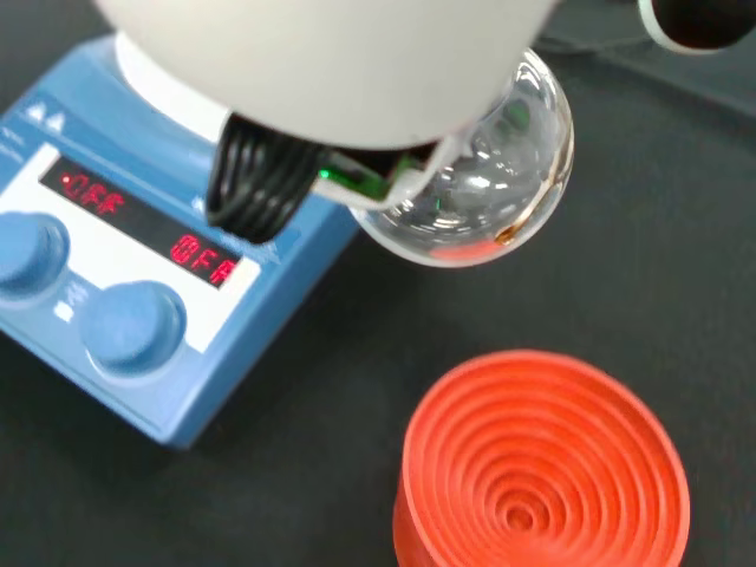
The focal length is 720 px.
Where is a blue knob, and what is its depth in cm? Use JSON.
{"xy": [132, 327], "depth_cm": 26.6}
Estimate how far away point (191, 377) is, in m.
0.270
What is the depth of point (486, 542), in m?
0.254
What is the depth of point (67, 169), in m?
0.312
